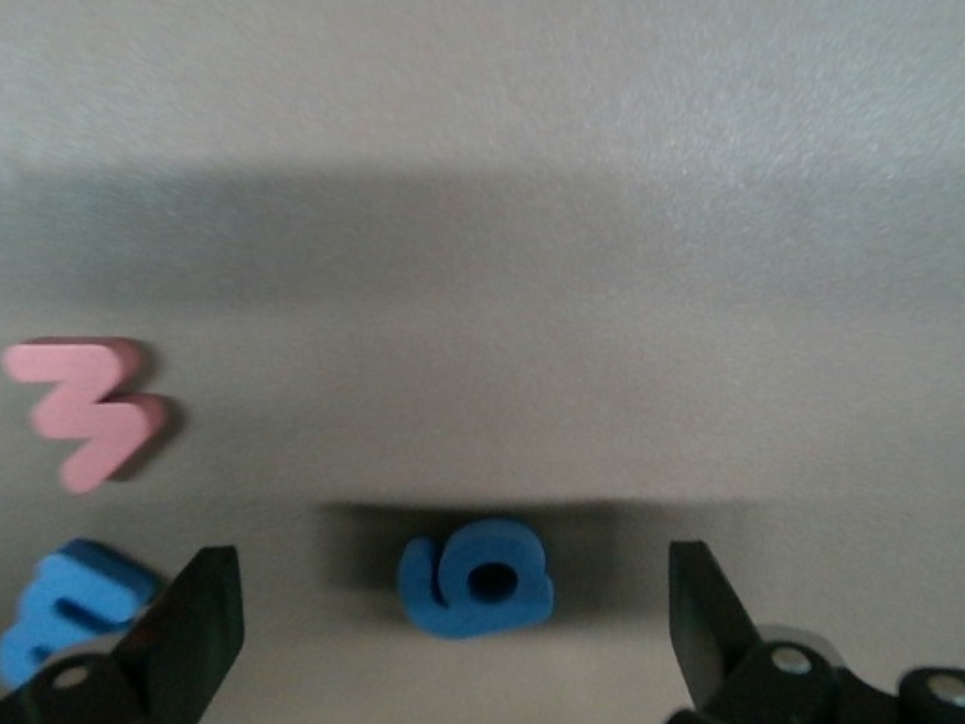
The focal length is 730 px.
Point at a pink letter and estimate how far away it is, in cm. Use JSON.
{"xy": [83, 409], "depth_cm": 15.9}
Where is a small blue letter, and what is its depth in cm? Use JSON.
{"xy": [474, 574], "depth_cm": 16.7}
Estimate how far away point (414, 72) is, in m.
0.154
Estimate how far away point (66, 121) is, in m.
0.157
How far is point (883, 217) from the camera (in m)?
0.156
